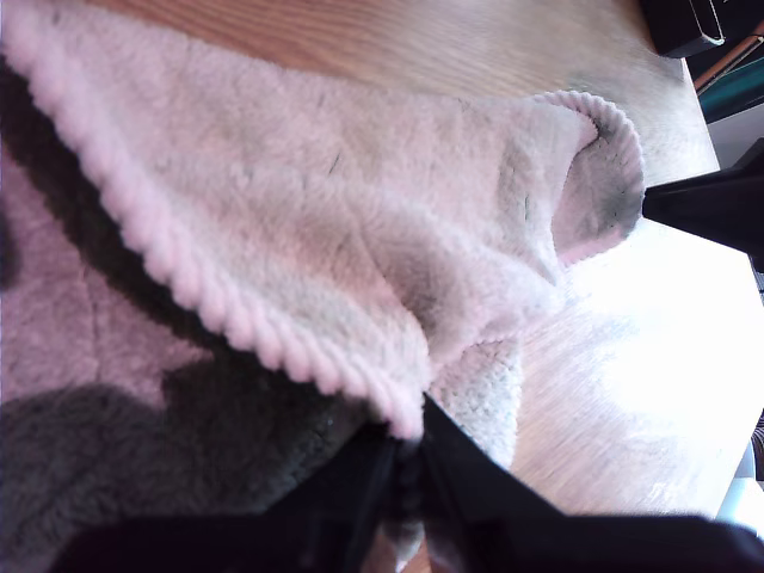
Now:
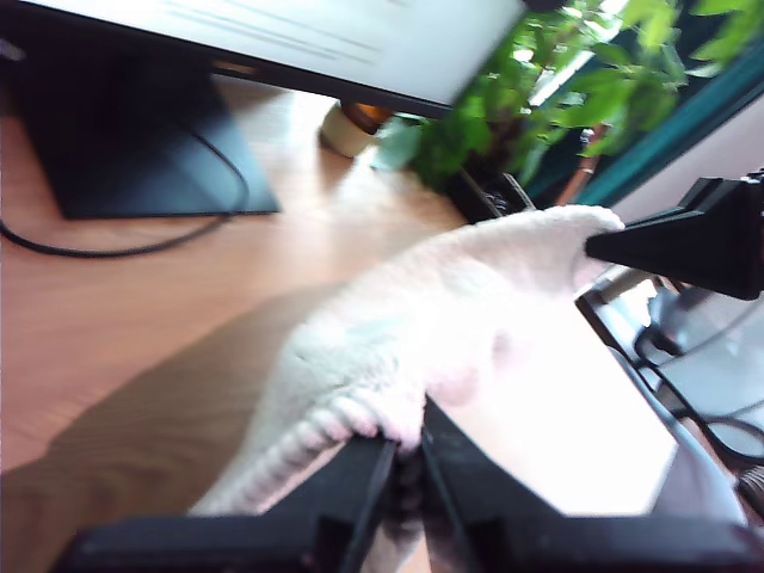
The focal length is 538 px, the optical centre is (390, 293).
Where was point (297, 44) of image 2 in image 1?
out of view
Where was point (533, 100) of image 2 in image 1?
out of view
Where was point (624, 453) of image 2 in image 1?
[748, 356]
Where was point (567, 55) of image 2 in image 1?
out of view
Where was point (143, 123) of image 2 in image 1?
out of view
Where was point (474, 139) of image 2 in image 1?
out of view
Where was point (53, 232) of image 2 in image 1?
out of view
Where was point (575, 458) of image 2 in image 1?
[713, 342]
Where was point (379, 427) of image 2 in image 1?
moved
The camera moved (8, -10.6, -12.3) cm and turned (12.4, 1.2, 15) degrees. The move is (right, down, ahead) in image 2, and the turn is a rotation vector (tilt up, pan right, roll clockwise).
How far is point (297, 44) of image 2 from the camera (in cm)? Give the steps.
In image 1: out of view, so can't triangulate
Depth ≈ 39.0 cm
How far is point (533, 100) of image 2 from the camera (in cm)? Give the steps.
In image 1: out of view, so can't triangulate
Depth ≈ 65.4 cm
